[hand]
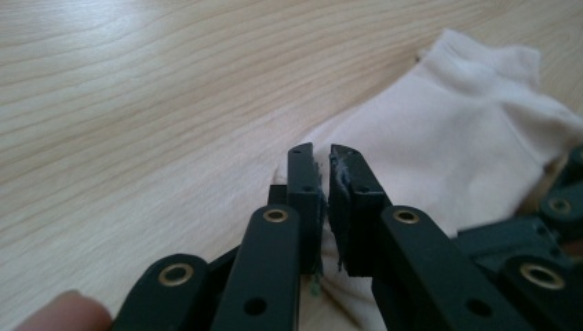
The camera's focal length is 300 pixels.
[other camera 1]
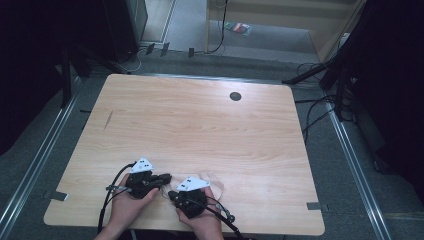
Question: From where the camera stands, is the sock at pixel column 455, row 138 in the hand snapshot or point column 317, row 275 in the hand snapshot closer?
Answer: Going with point column 317, row 275 in the hand snapshot.

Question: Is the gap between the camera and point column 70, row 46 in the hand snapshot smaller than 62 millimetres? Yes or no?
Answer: no

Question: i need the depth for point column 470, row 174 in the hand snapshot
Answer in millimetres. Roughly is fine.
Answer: I'd say 137 millimetres.

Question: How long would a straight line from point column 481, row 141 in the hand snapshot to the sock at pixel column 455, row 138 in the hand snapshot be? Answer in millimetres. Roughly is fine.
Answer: Close to 17 millimetres.

